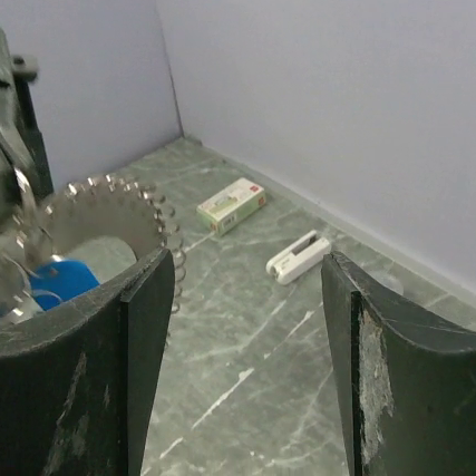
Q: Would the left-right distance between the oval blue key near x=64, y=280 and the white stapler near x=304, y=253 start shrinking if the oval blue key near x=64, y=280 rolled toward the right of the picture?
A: yes
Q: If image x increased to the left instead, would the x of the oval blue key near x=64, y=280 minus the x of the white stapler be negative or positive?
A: positive
